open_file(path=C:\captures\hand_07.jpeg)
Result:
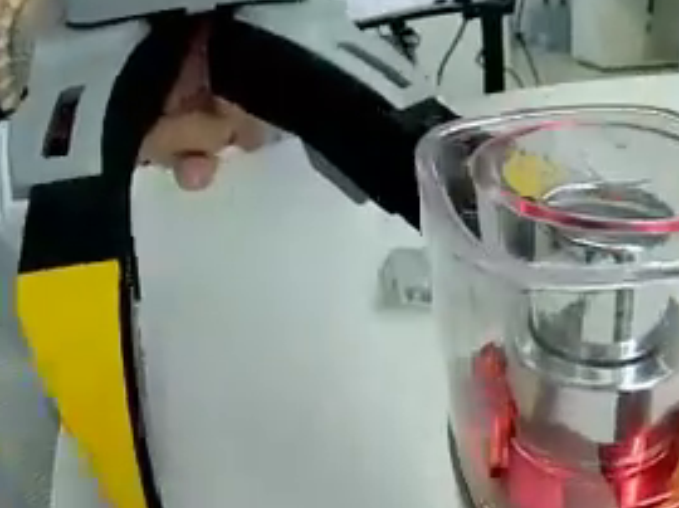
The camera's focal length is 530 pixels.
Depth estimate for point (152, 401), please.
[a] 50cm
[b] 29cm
b
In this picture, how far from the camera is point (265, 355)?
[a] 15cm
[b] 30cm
b
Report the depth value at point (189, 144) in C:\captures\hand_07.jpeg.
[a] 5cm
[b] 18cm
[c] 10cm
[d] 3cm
b
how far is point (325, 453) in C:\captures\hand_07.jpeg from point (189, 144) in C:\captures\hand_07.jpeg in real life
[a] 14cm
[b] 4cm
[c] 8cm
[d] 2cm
a
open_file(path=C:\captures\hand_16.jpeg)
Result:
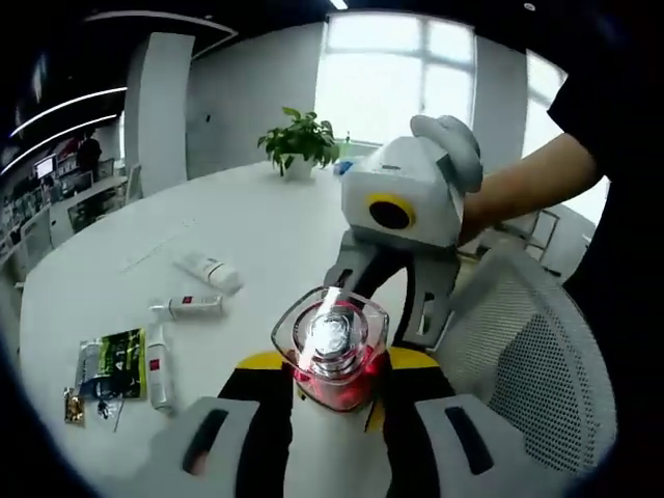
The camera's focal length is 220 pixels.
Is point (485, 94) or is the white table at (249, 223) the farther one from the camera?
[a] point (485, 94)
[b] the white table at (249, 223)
a
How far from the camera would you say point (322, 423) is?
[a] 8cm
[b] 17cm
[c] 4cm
b
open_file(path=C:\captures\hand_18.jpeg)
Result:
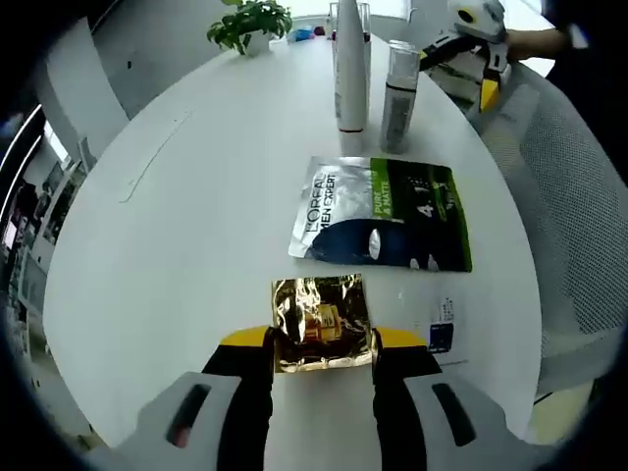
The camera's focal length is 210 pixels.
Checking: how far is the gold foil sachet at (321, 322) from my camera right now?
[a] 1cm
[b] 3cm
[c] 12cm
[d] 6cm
c
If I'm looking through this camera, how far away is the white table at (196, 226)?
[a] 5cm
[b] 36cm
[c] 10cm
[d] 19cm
d
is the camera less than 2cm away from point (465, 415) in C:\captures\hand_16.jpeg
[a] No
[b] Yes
a
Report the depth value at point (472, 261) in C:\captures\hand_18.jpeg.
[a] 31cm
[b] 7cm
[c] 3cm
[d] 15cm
d
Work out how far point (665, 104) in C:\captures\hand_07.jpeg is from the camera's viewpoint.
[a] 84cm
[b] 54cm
b
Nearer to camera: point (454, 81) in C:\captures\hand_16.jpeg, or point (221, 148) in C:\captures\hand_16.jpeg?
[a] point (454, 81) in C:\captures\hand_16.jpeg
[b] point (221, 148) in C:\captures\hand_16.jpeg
a
